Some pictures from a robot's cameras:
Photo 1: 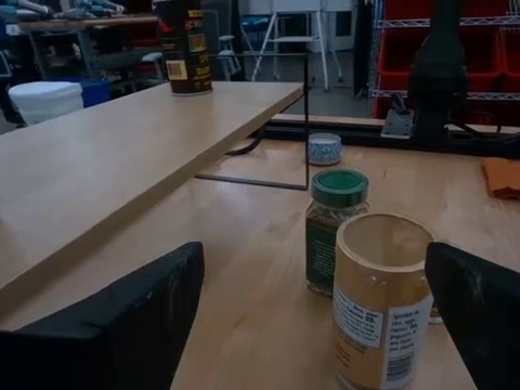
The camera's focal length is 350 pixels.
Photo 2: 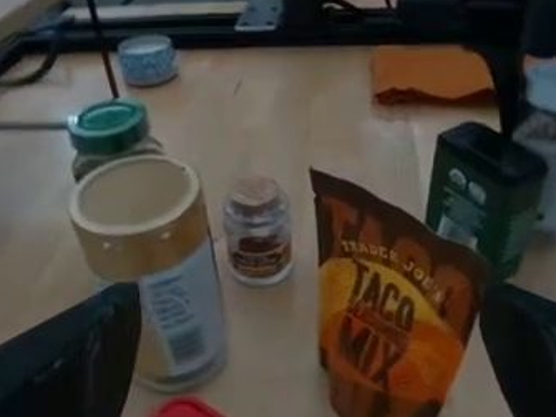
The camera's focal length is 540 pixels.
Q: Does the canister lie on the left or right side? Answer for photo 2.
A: Left.
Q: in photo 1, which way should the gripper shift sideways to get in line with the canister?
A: Right.
